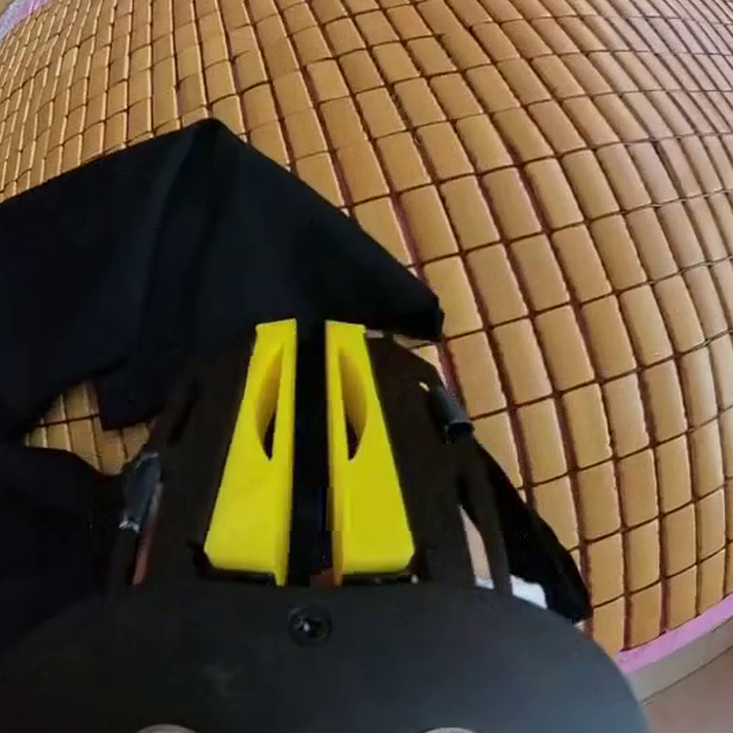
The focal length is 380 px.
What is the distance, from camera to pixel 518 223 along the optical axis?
0.18 meters

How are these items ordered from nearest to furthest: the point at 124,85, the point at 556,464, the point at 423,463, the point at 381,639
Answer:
the point at 381,639
the point at 423,463
the point at 556,464
the point at 124,85

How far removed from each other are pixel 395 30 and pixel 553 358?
237mm

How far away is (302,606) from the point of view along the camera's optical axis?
0.05m

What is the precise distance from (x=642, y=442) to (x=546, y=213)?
0.420 feet

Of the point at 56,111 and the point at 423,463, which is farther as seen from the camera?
the point at 56,111

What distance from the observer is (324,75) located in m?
0.20

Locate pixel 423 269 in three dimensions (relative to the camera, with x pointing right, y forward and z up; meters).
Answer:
(0.030, 0.189, 0.048)

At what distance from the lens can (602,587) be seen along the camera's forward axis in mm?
171

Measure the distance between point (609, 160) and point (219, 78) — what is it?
0.878 ft

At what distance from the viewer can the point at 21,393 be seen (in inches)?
7.82

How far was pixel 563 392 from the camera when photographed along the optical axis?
0.18m

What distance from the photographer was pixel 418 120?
0.635 ft

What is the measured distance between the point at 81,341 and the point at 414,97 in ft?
0.85

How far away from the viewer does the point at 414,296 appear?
178 mm

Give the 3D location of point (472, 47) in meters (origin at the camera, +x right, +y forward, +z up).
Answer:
(0.079, 0.194, 0.205)

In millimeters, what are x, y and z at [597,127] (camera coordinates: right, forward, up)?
(144, 181, 136)

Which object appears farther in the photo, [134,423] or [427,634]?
[134,423]

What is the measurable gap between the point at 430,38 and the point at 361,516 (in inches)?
11.06

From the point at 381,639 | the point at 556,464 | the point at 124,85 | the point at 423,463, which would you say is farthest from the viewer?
the point at 124,85

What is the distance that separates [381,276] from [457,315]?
43 millimetres

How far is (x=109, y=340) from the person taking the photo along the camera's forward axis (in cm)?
19.8

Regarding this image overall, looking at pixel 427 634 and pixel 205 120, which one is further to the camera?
pixel 205 120
